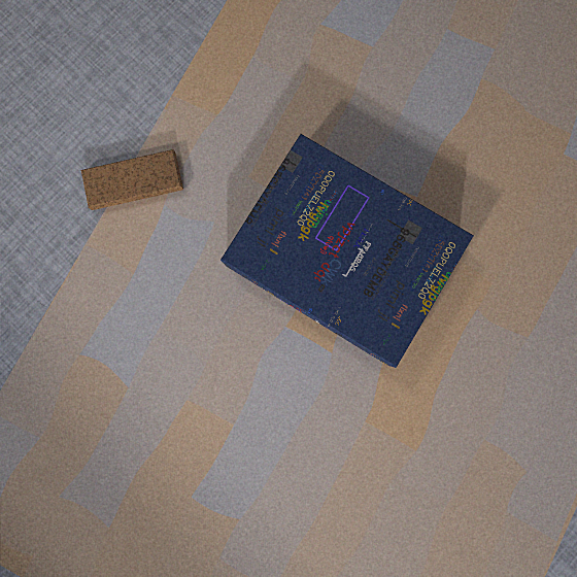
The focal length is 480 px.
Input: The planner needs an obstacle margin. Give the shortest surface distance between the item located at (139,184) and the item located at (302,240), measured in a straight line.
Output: approx. 4.7cm
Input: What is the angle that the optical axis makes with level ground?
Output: approx. 84°
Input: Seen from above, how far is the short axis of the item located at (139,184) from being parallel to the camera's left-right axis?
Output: approx. 80°
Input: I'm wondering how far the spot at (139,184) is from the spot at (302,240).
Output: approx. 10.5cm
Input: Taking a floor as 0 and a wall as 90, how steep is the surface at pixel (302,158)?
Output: approx. 0°
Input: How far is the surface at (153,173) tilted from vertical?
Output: approx. 90°
